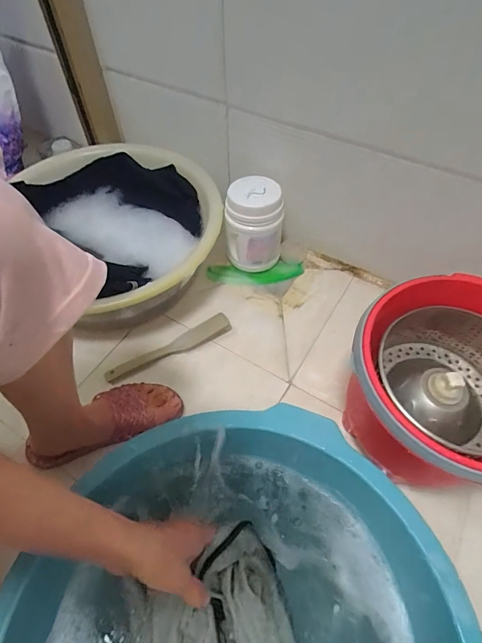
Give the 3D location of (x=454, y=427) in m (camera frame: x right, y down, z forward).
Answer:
(0.265, 0.131, 0.463)

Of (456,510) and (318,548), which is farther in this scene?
(456,510)

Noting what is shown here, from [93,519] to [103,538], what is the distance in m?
0.017

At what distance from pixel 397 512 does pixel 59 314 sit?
0.347 metres

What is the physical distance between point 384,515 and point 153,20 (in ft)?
2.693

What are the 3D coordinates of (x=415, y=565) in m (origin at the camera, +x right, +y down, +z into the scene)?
(0.160, 0.225, 0.344)

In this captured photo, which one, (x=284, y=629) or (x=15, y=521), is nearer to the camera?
(x=15, y=521)

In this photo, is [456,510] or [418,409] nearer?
[418,409]

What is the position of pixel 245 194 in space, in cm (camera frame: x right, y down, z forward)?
(0.7, -22.5, 66.7)

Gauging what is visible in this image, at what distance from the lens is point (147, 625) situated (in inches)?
14.47

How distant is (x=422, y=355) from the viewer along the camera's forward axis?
0.551 metres

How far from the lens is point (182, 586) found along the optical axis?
13.06 inches

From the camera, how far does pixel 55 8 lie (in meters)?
0.668

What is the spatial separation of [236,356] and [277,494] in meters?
0.281

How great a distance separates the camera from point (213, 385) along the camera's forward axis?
0.641 metres

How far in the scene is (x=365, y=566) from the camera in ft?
1.259

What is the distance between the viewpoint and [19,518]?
0.281m

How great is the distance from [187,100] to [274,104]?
0.218 m

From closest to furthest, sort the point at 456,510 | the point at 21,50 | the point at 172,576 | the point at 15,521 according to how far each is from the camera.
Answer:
1. the point at 15,521
2. the point at 172,576
3. the point at 456,510
4. the point at 21,50

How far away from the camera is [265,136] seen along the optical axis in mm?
660

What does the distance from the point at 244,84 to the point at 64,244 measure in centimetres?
45.5

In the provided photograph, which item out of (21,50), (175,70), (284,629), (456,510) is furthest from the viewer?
(21,50)

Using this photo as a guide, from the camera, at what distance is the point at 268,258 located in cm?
77.2
